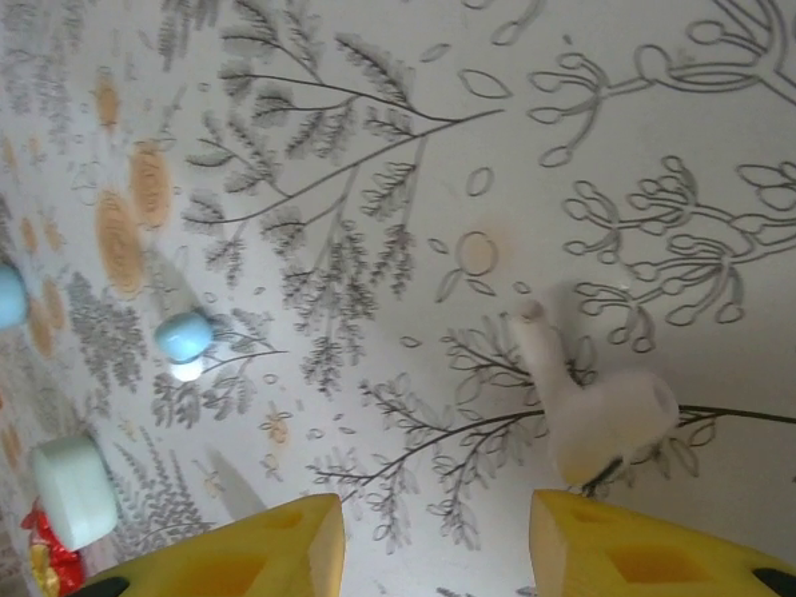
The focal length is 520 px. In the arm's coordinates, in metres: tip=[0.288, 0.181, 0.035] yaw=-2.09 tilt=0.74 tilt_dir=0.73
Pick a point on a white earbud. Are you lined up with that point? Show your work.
White earbud: at (601, 408)
Going straight down, the gripper lands at: (506, 469)
Gap right in the image ≈ 0.020 m
Gap up in the image ≈ 0.019 m
Image right, in the arm's axes = (cos(yaw), sin(yaw)) = (cos(-2.09), sin(-2.09)) = (-0.496, -0.868)
Image up, in the arm's axes = (-sin(yaw), cos(yaw)) = (0.868, -0.496)
Move = gap right · image right + gap up · image up = 0.020 · (-0.496, -0.868) + 0.019 · (0.868, -0.496) = (0.007, -0.027) m
New position = tip + move = (0.288, 0.181) + (0.007, -0.027) = (0.295, 0.154) m
Distance to move = √(0.007² + (-0.027)²) = 0.028 m
Lined up (within 0.02 m)? 0.028 ≥ 0.02, so no
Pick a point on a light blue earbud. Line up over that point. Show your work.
Light blue earbud: at (183, 334)
Going straight down, the gripper lands at: (506, 469)
Gap right in the image ≈ -0.111 m
Gap up in the image ≈ 0.015 m
Image right, in the arm's axes = (cos(yaw), sin(yaw)) = (cos(-2.09), sin(-2.09)) = (-0.496, -0.868)
Image up, in the arm's axes = (-sin(yaw), cos(yaw)) = (0.868, -0.496)
Move = gap right · image right + gap up · image up = -0.111 · (-0.496, -0.868) + 0.015 · (0.868, -0.496) = (0.068, 0.089) m
New position = tip + move = (0.288, 0.181) + (0.068, 0.089) = (0.356, 0.270) m
Distance to move = √(0.068² + 0.089²) = 0.112 m
Lined up before moving (within 0.02 m)? 0.112 ≥ 0.02, so no
